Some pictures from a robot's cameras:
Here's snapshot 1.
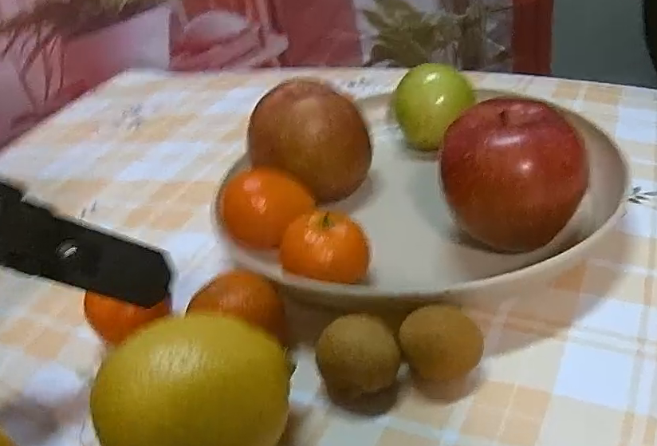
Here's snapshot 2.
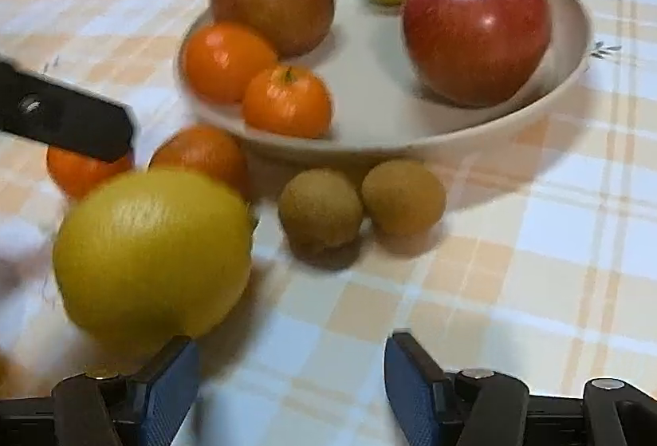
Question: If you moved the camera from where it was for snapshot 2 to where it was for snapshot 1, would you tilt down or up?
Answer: Up

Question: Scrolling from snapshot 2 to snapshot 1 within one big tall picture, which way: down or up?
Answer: Up

